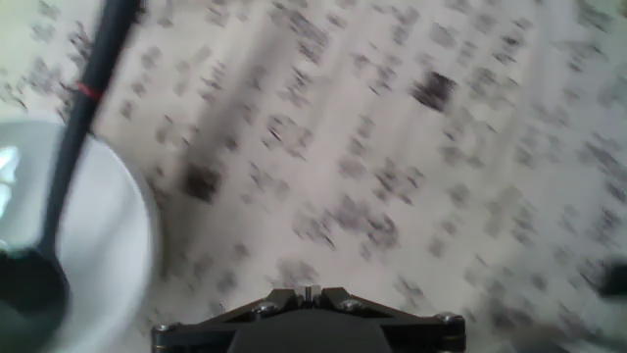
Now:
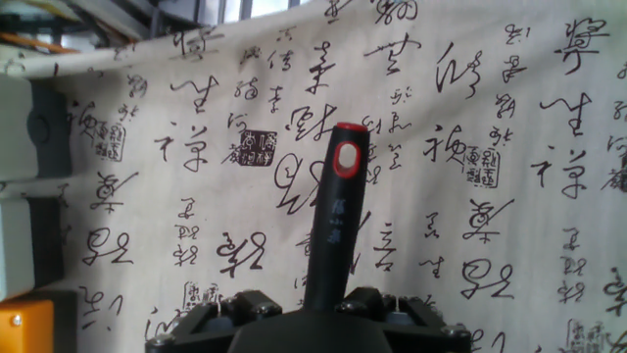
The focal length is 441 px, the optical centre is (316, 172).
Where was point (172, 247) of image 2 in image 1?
[35, 22]
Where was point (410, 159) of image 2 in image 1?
[261, 18]
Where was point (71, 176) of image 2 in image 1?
out of view
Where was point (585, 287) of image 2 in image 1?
[362, 170]
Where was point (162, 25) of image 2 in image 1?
out of view
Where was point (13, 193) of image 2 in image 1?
out of view
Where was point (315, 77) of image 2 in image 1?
out of view
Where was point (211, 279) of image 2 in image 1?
[58, 61]
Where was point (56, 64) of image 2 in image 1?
out of view
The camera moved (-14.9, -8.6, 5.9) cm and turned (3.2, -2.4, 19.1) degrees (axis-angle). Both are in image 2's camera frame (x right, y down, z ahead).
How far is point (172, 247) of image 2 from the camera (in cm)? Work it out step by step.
Same point in image 1: (35, 22)
Lens distortion: small
Corrected for the turn = (35, 22) rotated by (-3.2, 2.4, -19.1) degrees = (35, 145)
Shift in x = 35 - 172 = -137 px
Pixels from centre = 35 - 316 = -281 px
Depth = (focal length · move right - pixels from centre · move ahead) / shift = (441 · (-14.9) - (-281) · 5.9) / (-137) = (-6570.9 - (-1657.9)) / (-137) = -4913 / (-137) = 35.9 cm
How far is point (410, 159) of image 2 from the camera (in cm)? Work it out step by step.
Same point in image 1: (261, 18)
Lens distortion: small
Corrected for the turn = (261, 18) rotated by (-3.2, 2.4, -19.1) degrees = (238, 68)
Shift in x = 238 - 410 = -172 px
Pixels from centre = 238 - 316 = -78 px
Depth = (focal length · move right - pixels from centre · move ahead) / shift = (441 · (-14.9) - (-78) · 5.9) / (-172) = (-6570.9 - (-460.2)) / (-172) = -6110.7 / (-172) = 35.5 cm
